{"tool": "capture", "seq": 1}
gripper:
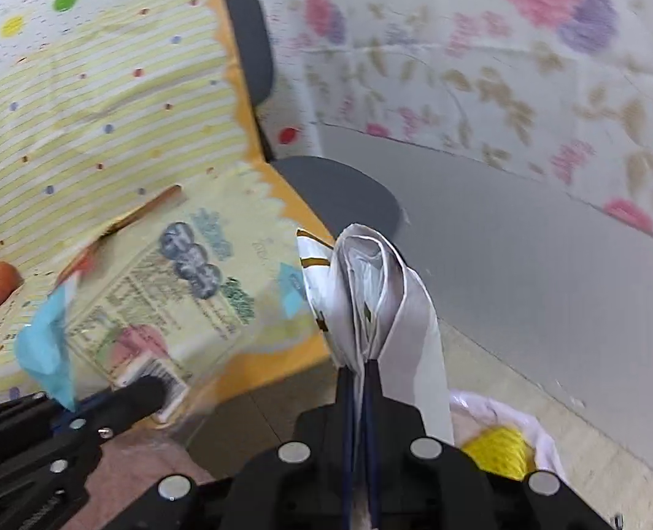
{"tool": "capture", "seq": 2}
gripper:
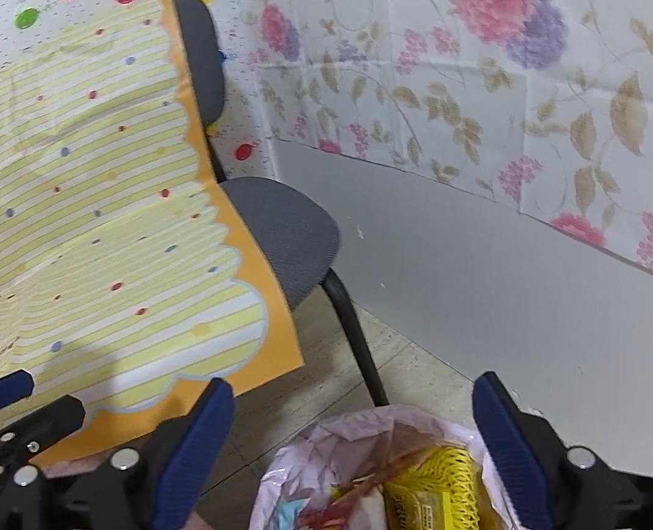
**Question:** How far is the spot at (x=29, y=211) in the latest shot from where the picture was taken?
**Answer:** 18.5in

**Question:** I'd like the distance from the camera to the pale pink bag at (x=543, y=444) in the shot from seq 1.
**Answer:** 11.9in

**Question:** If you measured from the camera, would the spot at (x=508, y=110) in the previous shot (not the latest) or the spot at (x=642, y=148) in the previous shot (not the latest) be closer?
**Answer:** The spot at (x=642, y=148) in the previous shot (not the latest)

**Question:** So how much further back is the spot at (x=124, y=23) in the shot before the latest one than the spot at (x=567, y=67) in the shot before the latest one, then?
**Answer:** 5.0in

